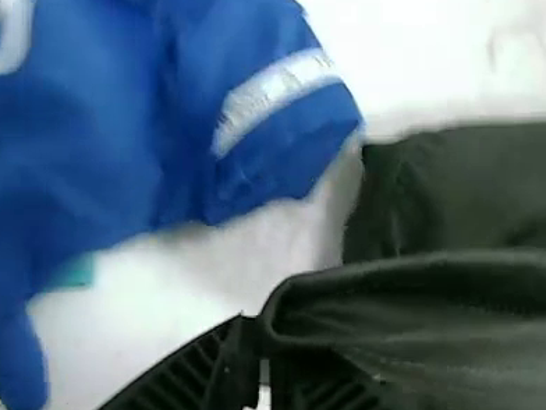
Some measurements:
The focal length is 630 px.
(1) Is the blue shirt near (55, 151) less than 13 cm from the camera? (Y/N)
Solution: N.
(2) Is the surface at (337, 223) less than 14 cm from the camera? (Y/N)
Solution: N.
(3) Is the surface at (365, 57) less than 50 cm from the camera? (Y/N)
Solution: Y.
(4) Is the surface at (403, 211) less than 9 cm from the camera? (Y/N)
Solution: N.
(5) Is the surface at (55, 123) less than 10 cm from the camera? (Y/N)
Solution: N.
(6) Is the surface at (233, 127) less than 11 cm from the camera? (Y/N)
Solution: N.
